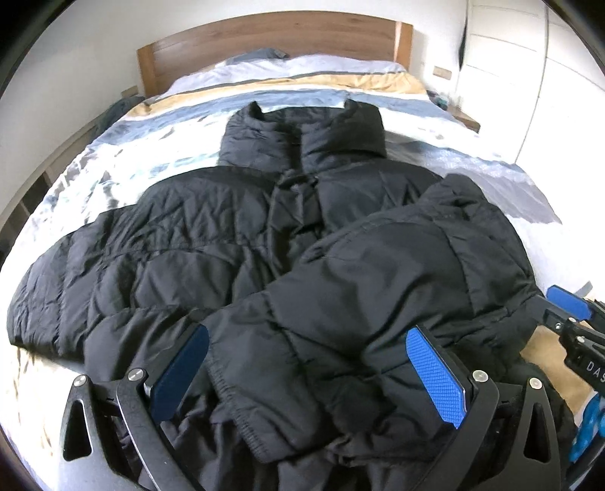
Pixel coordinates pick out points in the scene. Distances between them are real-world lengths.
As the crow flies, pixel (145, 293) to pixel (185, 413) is 12.3 centimetres.
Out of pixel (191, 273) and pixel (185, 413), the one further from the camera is pixel (191, 273).
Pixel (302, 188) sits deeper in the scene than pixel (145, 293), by 8.7 centimetres.
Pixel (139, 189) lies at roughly 37.7 centimetres from the camera.
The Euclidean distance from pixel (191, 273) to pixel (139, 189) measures 33.7 centimetres.
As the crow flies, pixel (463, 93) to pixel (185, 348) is 213.9 centimetres.
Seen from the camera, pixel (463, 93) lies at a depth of 116.9 centimetres.
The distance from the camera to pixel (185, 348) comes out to 8.1 centimetres.
